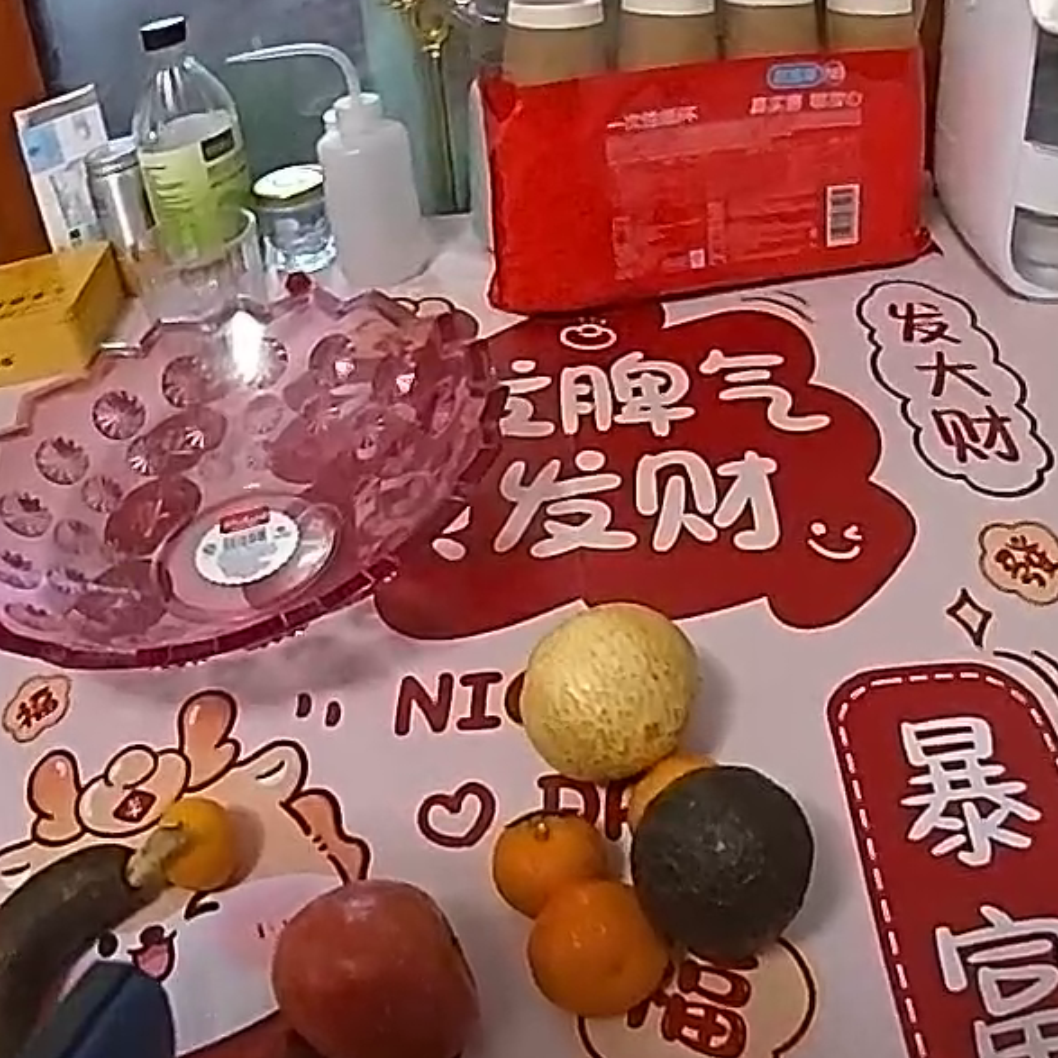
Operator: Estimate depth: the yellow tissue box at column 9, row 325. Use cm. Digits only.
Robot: 62.2
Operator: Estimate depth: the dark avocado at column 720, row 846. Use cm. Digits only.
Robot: 31.7
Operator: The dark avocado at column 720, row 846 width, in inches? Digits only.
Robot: 2.2
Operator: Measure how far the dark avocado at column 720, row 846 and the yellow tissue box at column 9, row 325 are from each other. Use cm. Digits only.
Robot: 59.7
